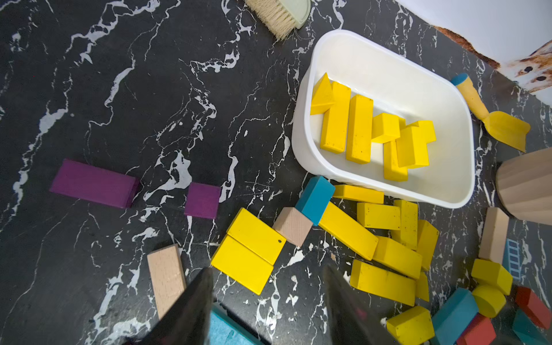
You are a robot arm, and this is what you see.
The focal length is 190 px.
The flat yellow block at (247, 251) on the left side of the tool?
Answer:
Yes.
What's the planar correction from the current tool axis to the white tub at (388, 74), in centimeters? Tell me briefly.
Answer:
It's 16.0 centimeters to the right and 7.6 centimeters up.
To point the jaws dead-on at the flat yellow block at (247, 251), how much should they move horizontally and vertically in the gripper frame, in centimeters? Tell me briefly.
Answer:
Shift 2.3 centimeters to the left and 7.5 centimeters down.
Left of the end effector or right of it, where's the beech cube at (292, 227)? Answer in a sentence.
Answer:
To grasp the beech cube at (292, 227), the jaws have to slide right.
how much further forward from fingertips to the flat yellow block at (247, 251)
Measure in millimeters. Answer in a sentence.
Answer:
In the pointing direction, the distance still to close between the jaws and the flat yellow block at (247, 251) is 81 millimeters.
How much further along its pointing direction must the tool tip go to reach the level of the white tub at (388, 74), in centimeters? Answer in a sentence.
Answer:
The gripper's remaining advance to be level with the white tub at (388, 74) is 22.3 centimeters.
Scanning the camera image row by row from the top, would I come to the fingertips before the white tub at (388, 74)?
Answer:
No.
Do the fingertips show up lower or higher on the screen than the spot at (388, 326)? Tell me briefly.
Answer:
In the image, the fingertips appear higher than the spot at (388, 326).
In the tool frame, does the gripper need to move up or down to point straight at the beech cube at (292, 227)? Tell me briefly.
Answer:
You'd move down.
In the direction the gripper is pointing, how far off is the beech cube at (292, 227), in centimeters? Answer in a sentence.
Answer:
The forward offset of the beech cube at (292, 227) from the gripper's fingertips along the gripper's pointing direction is 9.4 centimeters.
